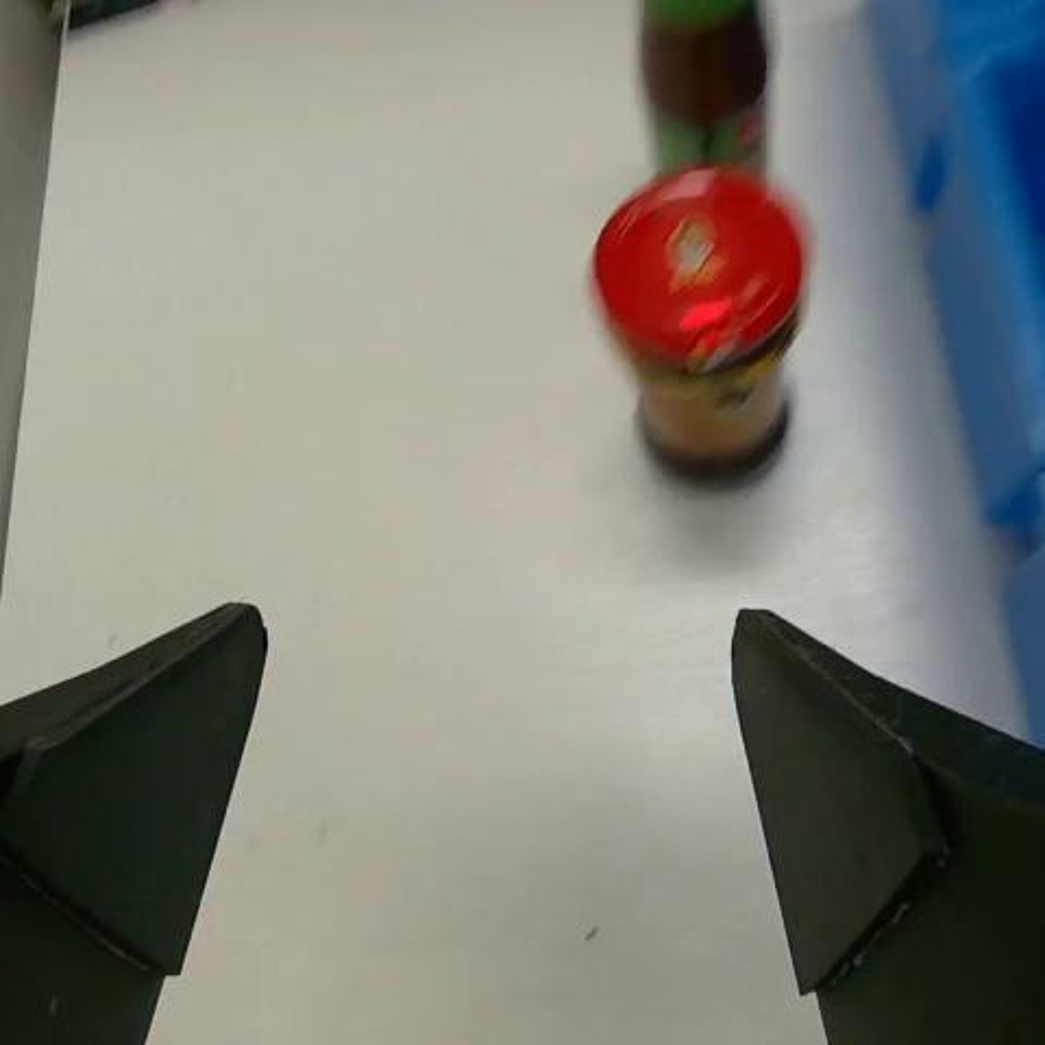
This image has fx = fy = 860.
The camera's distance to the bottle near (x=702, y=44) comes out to thirty centimetres.
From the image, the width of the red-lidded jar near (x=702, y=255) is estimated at six centimetres.
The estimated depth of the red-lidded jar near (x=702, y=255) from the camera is twenty-six centimetres.
